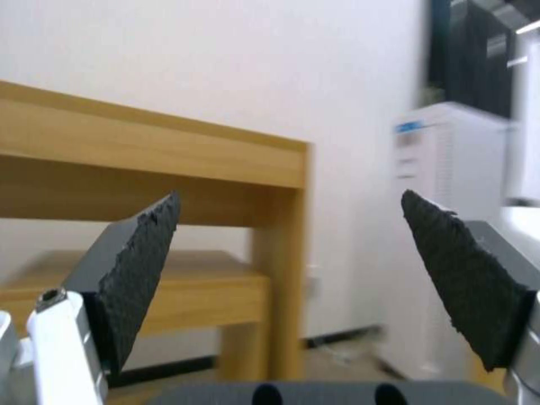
The spot at pixel (32, 166) is farther from the camera than the spot at pixel (36, 291) by 8.0 cm.
The distance separating the spot at pixel (36, 291) and the spot at pixel (32, 166) is roughly 20.8 cm.
